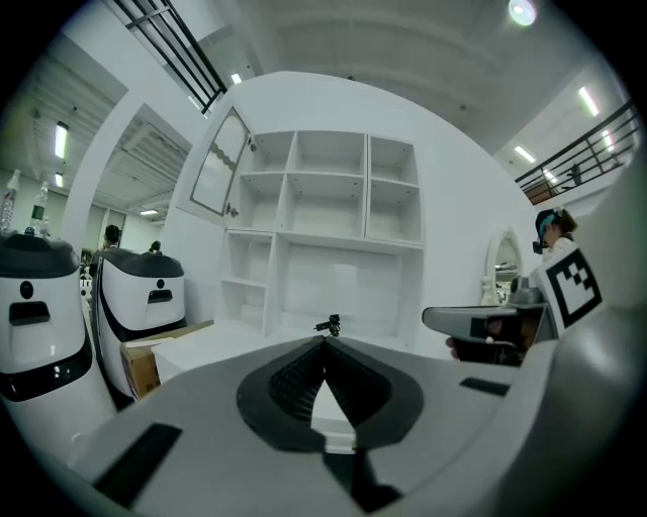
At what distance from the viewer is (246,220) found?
0.897 m

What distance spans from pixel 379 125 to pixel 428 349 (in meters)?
1.759

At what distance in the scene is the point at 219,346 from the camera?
1.661 feet

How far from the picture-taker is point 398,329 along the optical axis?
2.649 ft

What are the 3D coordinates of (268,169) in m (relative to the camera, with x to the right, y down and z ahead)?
(-0.407, -0.674, 1.010)

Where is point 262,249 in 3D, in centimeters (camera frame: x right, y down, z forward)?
(-40.0, -6.1, 96.8)

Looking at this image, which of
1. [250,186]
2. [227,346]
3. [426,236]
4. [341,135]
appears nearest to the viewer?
[227,346]

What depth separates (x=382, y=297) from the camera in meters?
0.884

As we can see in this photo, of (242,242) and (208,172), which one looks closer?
(208,172)

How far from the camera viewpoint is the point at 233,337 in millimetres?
604

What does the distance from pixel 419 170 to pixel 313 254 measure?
2.586 feet

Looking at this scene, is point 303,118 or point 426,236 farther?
point 303,118

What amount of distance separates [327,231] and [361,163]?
0.467 m

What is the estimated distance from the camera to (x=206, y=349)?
1.499ft

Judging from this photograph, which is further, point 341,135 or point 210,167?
point 341,135

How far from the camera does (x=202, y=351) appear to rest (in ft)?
1.429

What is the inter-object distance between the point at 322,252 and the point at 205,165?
76.8 centimetres

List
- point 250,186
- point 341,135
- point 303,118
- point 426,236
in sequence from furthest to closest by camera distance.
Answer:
point 303,118 → point 250,186 → point 341,135 → point 426,236

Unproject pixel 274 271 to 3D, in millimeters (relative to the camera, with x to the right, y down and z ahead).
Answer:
(-240, 60, 736)

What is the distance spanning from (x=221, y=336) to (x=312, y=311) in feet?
1.694

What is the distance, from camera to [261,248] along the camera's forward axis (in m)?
0.969

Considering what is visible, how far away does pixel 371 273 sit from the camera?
35.61 inches

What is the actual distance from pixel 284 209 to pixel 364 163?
0.491m
